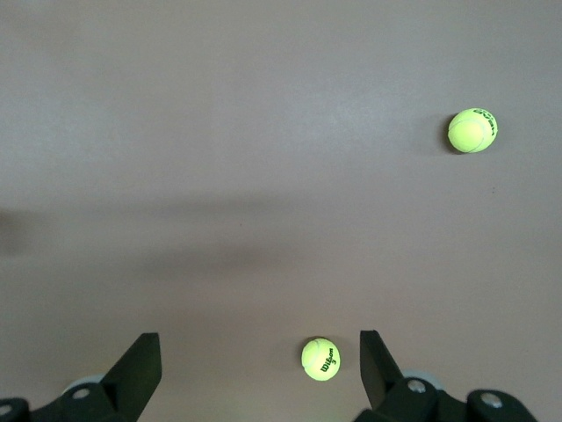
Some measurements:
Query: how much behind the spot at pixel (110,63) is the spot at pixel (176,381)
(Unit: cm)
Result: 11.4 cm.
Query: i need the depth for the spot at pixel (264,350)
(Unit: cm)
Result: 63.7 cm.
Query: Has the spot at pixel (183,109) got more than 70 cm of space between it and the camera?
Result: No.
Query: Could you check if the spot at pixel (434,181) is closer to the camera than 100 cm?
Result: Yes.
